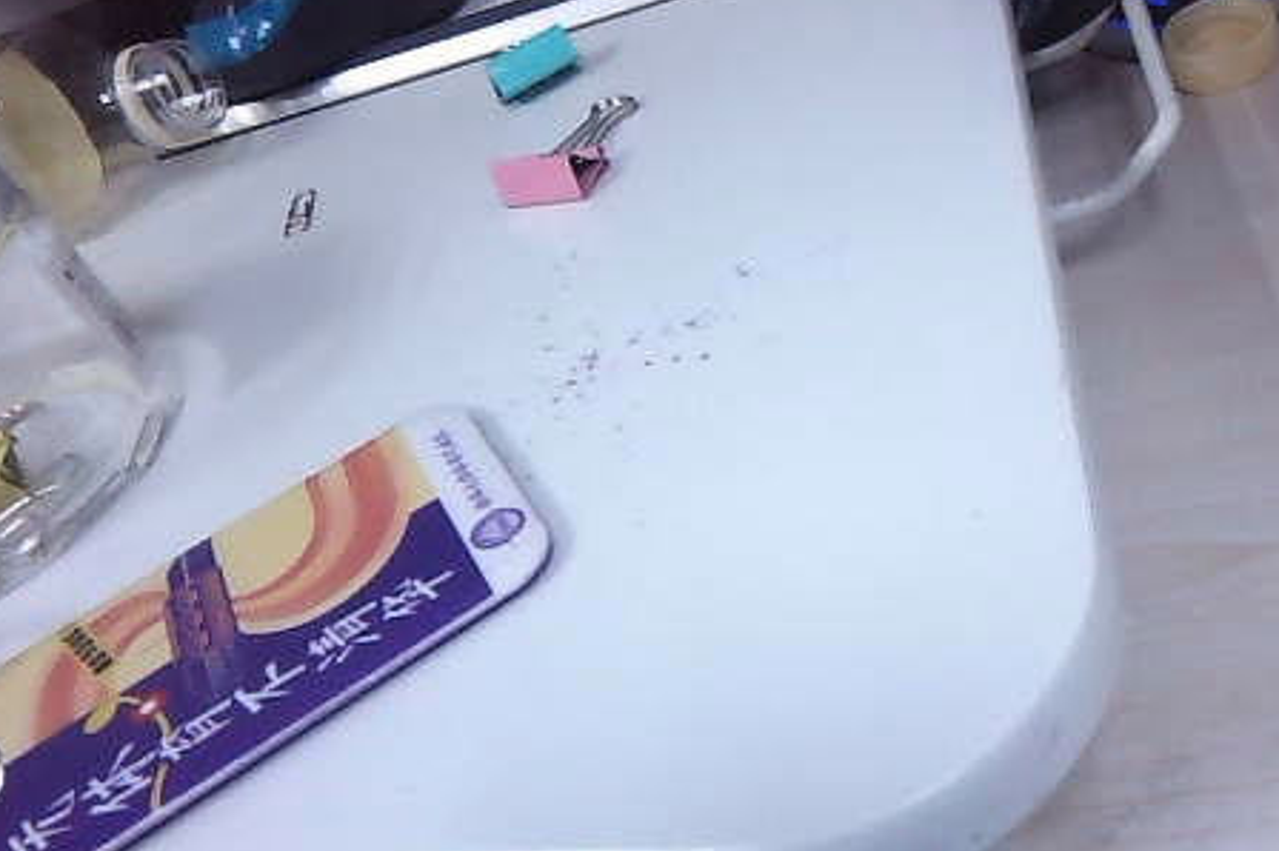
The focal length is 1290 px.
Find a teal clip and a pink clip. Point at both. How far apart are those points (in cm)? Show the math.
Teal clip: pixel (535, 64), depth ≈ 38.1 cm
Pink clip: pixel (552, 172), depth ≈ 32.7 cm
Offset across the image ≈ 4.8 cm
Depth offset = 38.1 - 32.7 = 5.4 cm
Total distance = √(offset across the image² + depth offset²) = √(4.8² + 5.4²) = 7.2 cm
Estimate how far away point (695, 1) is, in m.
0.40
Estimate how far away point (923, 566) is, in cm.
19.9
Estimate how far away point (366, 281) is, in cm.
33.6
